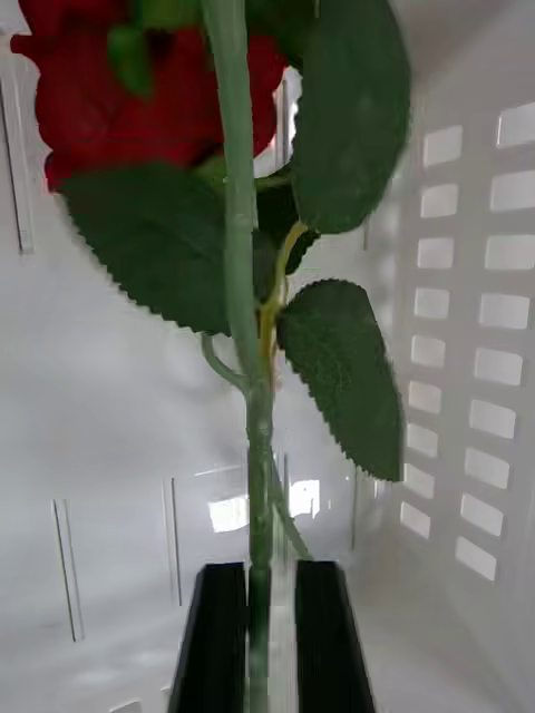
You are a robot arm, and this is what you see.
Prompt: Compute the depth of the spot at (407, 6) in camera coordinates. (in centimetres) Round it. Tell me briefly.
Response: 18 centimetres, roughly.

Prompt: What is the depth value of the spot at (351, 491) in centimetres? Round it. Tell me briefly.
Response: Depth: 25 centimetres.

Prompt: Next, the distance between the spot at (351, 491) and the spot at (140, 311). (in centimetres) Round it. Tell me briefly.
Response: That's roughly 16 centimetres.

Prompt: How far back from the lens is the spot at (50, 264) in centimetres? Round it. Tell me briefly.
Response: That's 17 centimetres.

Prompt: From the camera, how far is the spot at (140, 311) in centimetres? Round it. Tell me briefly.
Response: 18 centimetres.

